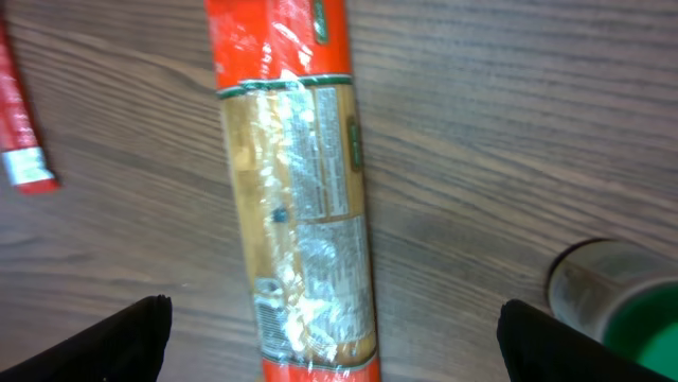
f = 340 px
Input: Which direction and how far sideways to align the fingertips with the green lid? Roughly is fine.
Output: My estimate is 132 millimeters right.
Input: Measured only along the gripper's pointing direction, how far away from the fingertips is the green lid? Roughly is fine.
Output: Looks like 38 millimeters.
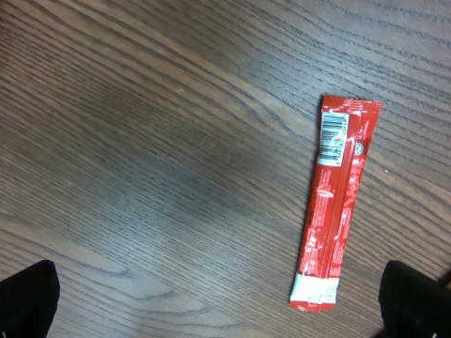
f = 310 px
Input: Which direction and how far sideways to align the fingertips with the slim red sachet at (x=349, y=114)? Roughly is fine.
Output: My estimate is 84 millimeters right.
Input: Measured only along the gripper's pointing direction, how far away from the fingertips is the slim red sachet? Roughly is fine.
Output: Looks like 113 millimeters.
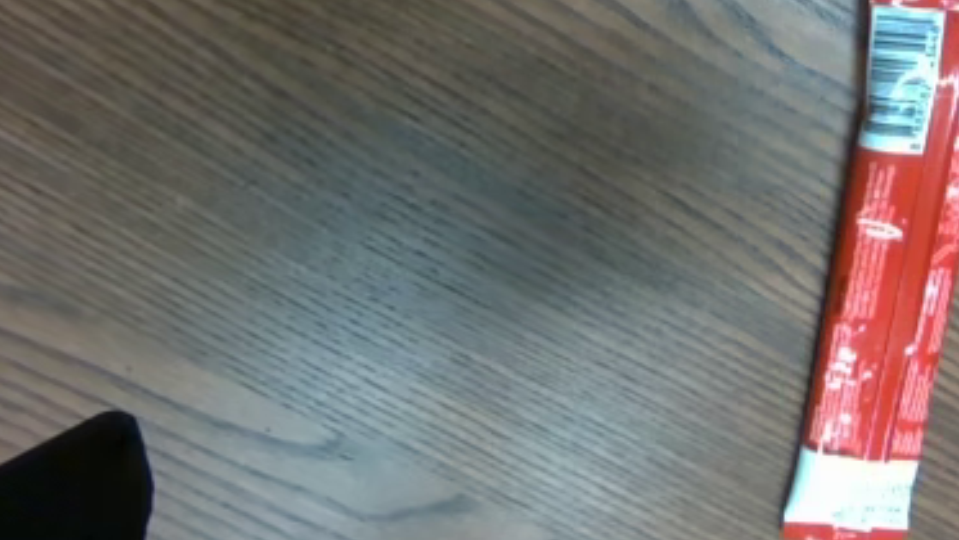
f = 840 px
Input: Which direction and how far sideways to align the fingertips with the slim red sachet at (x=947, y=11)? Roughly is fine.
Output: My estimate is 84 millimeters right.
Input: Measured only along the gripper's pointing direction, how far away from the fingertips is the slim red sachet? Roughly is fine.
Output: Looks like 113 millimeters.
